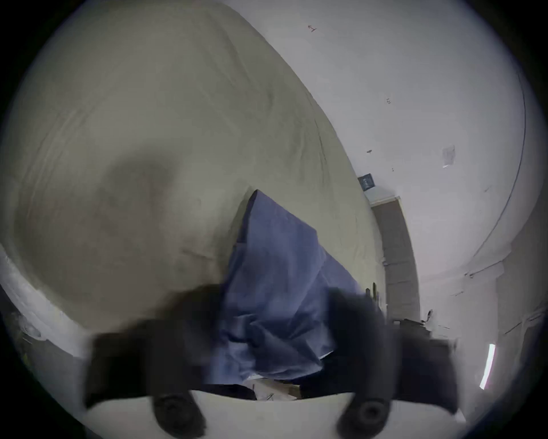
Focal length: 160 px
Prompt: depth of pixel (309, 187)
Report lengths in centimeters. Don't use digits.
Response: Thirty centimetres.

Prompt: Find the distance between pixel (346, 158) and the camera. Report lengths in centimeters. Don't use digits.
Response: Ninety-four centimetres.

Prompt: What's the distance to pixel (396, 273) from the camera position (centimeters)? Don't use digits.
Response: Ninety-six centimetres.

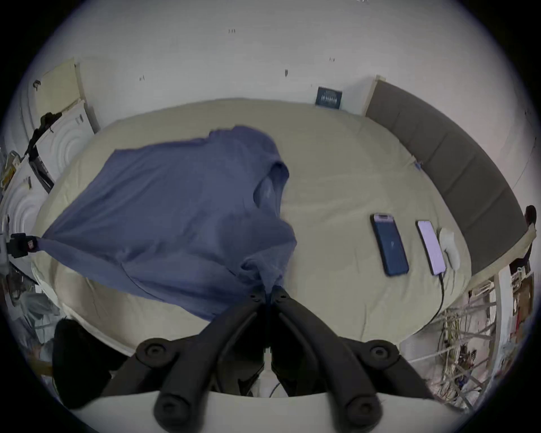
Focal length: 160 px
Prompt: depth of pixel (178, 274)
Report lengths in centimeters. Don't use digits.
Response: Twenty centimetres.

Prompt: Find the distance between pixel (329, 239) and the camera. Report lengths in centimeters. Don't use digits.
Response: Twenty-nine centimetres.

Prompt: What's the distance to pixel (378, 193) from the camera position (centimeters)? Don't use digits.
Response: Thirty-seven centimetres.

